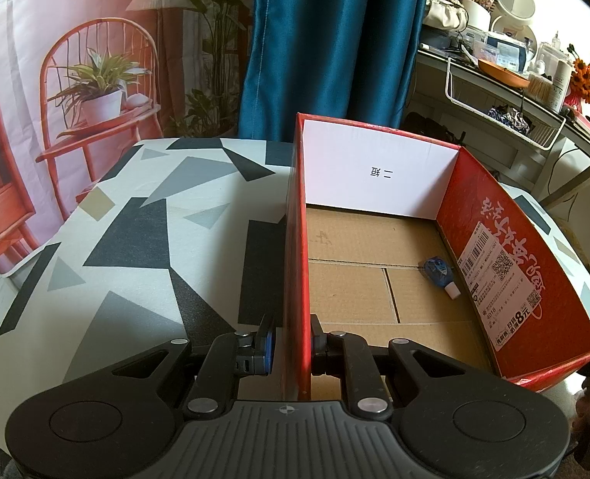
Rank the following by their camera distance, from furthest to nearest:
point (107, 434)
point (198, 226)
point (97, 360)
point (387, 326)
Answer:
point (198, 226)
point (387, 326)
point (97, 360)
point (107, 434)

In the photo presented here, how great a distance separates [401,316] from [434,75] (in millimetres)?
1204

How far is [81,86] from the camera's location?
0.58 metres

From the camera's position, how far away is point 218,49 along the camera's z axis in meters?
0.93

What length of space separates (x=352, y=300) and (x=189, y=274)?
17.0 centimetres

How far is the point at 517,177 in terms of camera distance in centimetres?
101.9

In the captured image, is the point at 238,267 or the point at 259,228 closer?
the point at 238,267

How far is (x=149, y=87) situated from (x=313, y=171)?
2.622 feet

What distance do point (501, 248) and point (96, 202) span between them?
21.16 inches

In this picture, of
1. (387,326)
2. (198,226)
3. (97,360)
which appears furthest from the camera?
(198,226)

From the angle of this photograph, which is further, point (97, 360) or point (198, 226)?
point (198, 226)

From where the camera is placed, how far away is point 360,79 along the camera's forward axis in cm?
53.1

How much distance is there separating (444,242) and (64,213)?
1016 millimetres

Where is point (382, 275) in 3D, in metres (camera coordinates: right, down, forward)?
(0.099, 0.040, 0.313)

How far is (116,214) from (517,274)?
0.49 m

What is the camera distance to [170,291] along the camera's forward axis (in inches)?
10.48

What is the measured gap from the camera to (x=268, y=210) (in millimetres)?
384

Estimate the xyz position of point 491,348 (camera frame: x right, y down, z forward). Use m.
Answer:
(0.210, 0.112, 0.236)

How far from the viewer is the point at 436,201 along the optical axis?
37.7 cm

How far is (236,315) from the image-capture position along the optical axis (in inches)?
10.13

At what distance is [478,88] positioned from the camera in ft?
2.04

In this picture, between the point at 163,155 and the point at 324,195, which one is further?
the point at 163,155

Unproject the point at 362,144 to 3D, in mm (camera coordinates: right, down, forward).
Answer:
(84, -118, 335)
